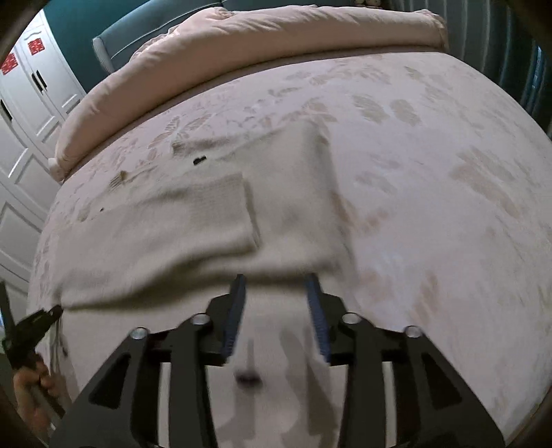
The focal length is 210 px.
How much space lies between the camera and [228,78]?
1.467 feet

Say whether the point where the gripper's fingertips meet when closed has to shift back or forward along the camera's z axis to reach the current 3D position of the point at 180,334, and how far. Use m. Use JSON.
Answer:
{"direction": "back", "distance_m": 0.064}

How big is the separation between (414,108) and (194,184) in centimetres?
34.8

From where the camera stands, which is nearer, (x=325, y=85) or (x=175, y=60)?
(x=325, y=85)

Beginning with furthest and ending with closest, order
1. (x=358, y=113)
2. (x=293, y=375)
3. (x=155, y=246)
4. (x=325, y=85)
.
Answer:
(x=325, y=85) > (x=358, y=113) > (x=155, y=246) > (x=293, y=375)

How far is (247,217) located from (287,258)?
0.054 meters

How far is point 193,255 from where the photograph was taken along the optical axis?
0.173 m

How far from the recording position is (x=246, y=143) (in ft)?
0.811

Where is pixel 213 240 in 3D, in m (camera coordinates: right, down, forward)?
(-0.055, 0.013, 0.179)

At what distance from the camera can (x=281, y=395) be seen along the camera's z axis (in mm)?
111

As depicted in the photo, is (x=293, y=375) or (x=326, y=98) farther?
(x=326, y=98)

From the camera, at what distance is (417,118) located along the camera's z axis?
0.237 m

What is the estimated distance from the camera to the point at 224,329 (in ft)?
0.241

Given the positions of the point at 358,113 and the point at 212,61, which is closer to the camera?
the point at 358,113

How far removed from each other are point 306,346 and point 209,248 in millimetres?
110

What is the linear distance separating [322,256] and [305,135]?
5.52 inches

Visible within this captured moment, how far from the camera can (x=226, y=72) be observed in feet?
1.541

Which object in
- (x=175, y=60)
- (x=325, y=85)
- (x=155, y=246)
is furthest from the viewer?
(x=175, y=60)

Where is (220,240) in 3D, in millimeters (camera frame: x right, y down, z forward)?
(-48, 12, 177)

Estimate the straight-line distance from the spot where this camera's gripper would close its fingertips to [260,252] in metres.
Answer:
0.045

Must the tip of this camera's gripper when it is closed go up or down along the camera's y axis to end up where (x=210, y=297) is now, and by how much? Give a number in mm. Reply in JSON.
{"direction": "down", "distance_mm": 23}

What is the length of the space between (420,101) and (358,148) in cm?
20.6

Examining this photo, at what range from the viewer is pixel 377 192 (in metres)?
0.190

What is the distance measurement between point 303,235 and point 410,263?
0.094 m

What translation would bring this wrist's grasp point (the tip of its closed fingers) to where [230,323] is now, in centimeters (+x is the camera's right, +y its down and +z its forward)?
(-2.0, 0.4, -5.0)

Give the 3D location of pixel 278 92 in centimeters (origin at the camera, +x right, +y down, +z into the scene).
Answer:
(0.4, -24.4, 33.5)

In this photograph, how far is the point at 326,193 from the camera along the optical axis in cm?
18.7
